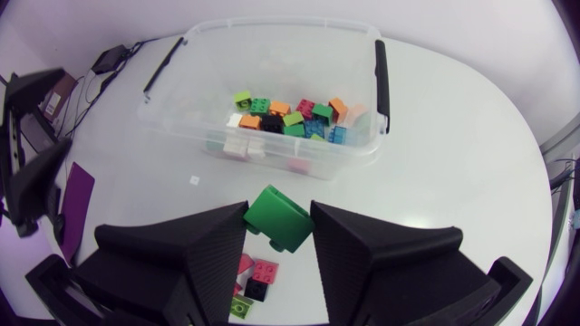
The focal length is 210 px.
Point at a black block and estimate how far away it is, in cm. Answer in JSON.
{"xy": [256, 288], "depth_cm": 25.4}
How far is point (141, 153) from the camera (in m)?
0.407
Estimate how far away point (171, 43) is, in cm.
57.7
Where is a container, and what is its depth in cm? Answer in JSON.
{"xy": [293, 59], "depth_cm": 28.9}
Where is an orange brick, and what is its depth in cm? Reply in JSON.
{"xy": [335, 103], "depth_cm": 33.3}
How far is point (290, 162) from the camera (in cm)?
27.0
